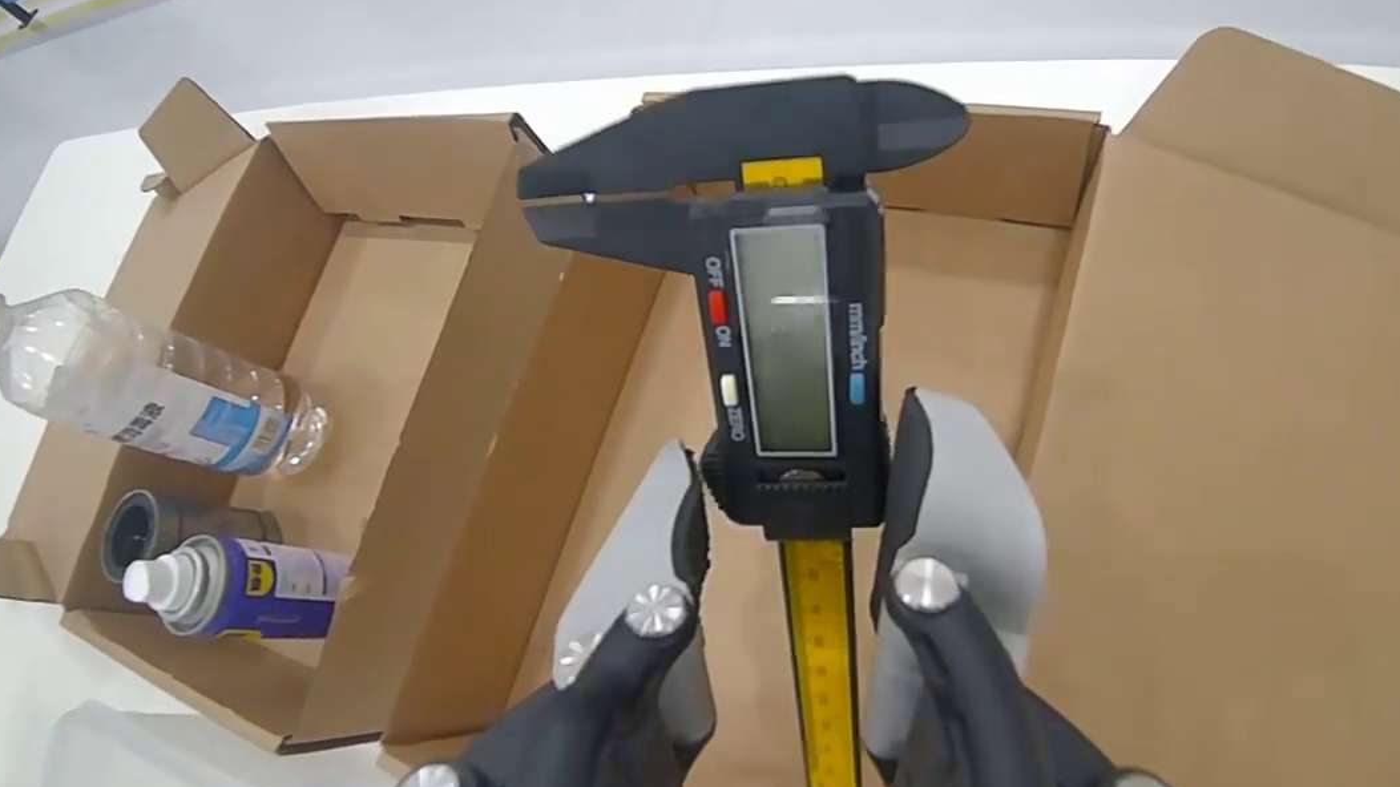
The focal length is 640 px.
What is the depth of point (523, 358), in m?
0.282
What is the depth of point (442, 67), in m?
1.852
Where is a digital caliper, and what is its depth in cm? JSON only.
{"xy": [783, 258], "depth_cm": 9.8}
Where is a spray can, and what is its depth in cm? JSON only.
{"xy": [216, 585], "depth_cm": 25.5}
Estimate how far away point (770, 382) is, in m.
0.107
